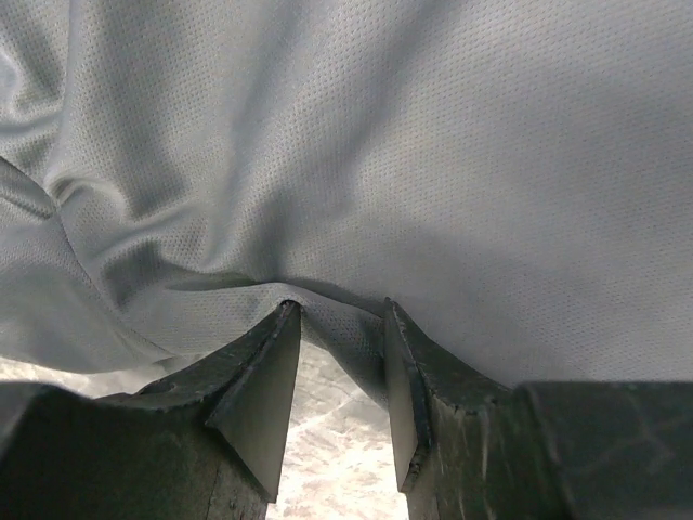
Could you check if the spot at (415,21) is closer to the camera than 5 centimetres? nope
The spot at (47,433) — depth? 3.4 centimetres from the camera.
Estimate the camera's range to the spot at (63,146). Depth: 14.4 centimetres.
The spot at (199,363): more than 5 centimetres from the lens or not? yep
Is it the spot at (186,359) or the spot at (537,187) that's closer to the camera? It looks like the spot at (537,187) is nearer.
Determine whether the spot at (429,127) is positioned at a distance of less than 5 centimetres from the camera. nope
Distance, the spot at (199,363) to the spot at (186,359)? Close to 10.0 centimetres.
